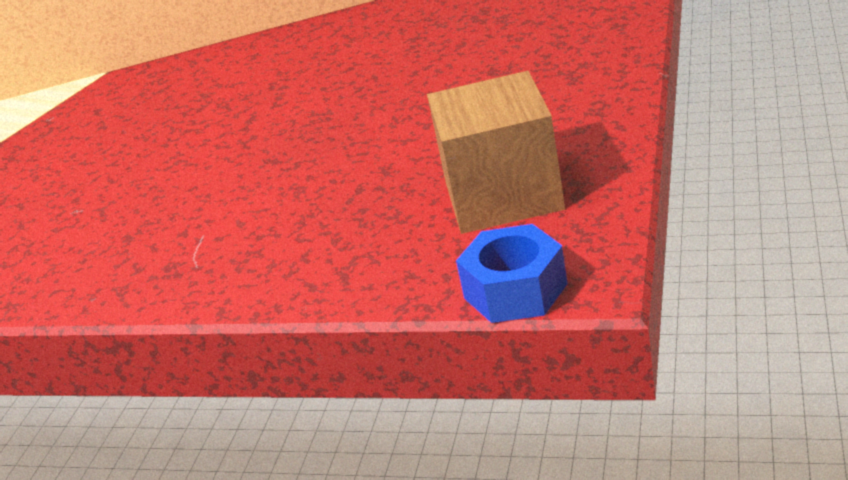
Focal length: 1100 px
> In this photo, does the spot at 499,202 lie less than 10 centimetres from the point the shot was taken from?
no
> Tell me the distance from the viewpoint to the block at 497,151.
32.6 centimetres from the camera.
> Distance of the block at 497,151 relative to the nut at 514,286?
That's roughly 5.1 centimetres.
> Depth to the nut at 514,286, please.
29.3 centimetres or so.
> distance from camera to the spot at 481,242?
Looks like 31.0 centimetres.
